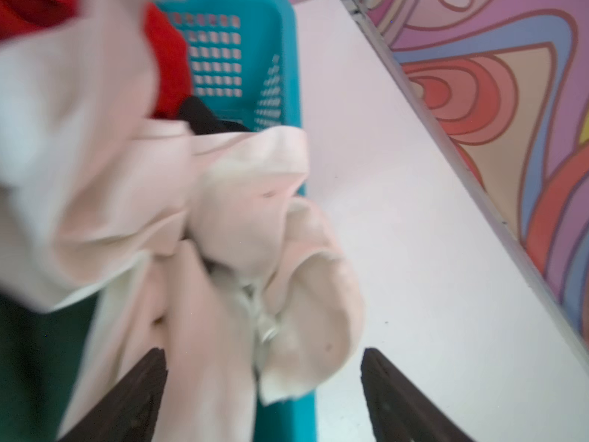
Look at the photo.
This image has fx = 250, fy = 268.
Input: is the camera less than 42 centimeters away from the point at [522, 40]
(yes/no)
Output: Yes.
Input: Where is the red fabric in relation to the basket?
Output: The red fabric is in the basket, near its far end.
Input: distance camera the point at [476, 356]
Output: Somewhere near 28.0 centimeters.
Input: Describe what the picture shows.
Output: A close view of crumpled pale pink fabric draped over the edge of a turquoise plastic basket that also holds red and dark items, on a white surface beside a colorful swirly pattern, with dark gripper tips at the bottom.
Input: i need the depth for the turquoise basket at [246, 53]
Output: 24.8 centimeters from the camera.
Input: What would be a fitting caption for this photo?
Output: A gripper hovers over a turquoise basket of crumpled fabric on a white surface.
